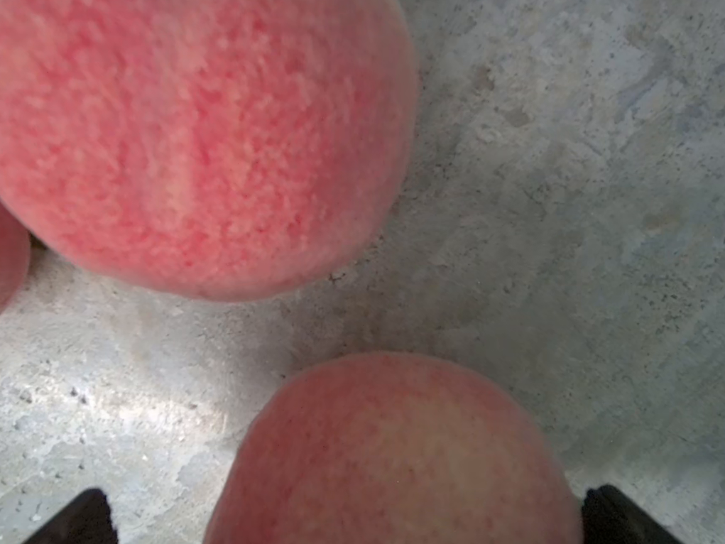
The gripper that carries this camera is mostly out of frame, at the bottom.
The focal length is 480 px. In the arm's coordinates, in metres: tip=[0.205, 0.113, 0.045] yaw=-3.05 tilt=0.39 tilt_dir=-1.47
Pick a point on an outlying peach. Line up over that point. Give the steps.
Outlying peach: at (382, 528)
Spot straight below the gripper: (338, 514)
Offset right in the image ≈ 0.007 m
Offset up in the image ≈ 0.011 m (measured parallel to the ground, though from here the point appears below the landing spot)
Image right, in the arm's axes = (cos(yaw), sin(yaw)) = (cos(-3.05), sin(-3.05)) = (-0.996, -0.091)
Image up, in the arm's axes = (-sin(yaw), cos(yaw)) = (0.091, -0.996)
Move = offset right × image right + offset up × image up = 0.007 × (-0.996, -0.091) + 0.011 × (0.091, -0.996) = (-0.006, -0.012) m
New position = tip + move = (0.205, 0.113) + (-0.006, -0.012) = (0.199, 0.101) m
Length of the move = √((-0.006)² + (-0.012)²) = 0.013 m
Lined up already (within 0.02 m)? 0.013 < 0.02, so yes
